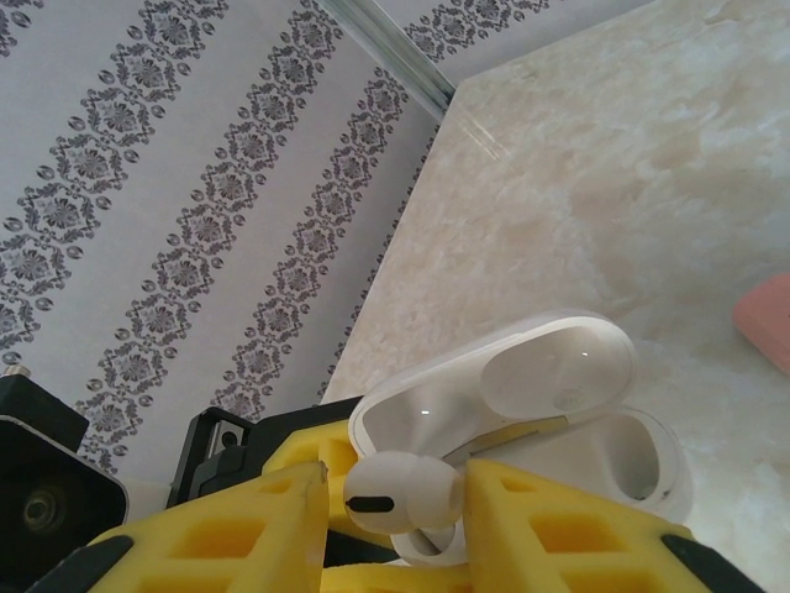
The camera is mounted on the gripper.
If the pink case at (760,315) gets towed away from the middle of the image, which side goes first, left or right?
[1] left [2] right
2
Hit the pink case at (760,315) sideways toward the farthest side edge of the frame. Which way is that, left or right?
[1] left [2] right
1
